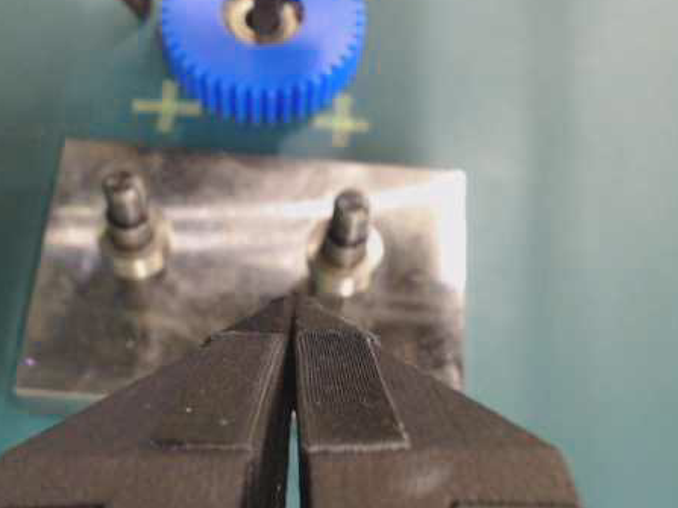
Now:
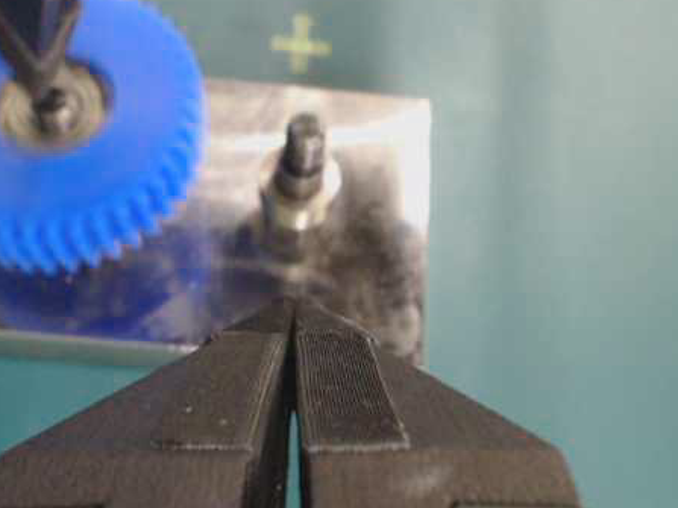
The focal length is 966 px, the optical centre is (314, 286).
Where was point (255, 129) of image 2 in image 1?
[302, 202]
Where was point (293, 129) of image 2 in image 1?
[339, 204]
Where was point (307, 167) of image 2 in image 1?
[351, 238]
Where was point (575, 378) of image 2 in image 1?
[609, 434]
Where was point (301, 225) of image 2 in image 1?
[346, 291]
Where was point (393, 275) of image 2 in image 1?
[433, 337]
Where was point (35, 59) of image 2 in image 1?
moved
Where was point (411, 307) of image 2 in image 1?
[451, 367]
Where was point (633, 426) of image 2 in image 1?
[666, 481]
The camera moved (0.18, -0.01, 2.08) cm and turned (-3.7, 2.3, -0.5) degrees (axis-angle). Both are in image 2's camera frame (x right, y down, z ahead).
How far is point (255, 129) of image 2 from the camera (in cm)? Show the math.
Same point in image 1: (302, 202)
Lens distortion: small
With the camera's turn undone = (302, 202) rotated by (3.7, -2.3, 0.5) degrees = (264, 138)
Disparity in x = 264 - 255 = 9 px, too small to triangulate
Depth: about 32.3 cm
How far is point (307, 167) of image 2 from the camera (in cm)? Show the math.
Same point in image 1: (351, 238)
Lens distortion: small
With the camera's turn undone = (351, 238) rotated by (3.7, -2.3, 0.5) degrees = (313, 175)
Disparity in y = 175 - 167 = 8 px, too small to triangulate
Depth: about 27.0 cm
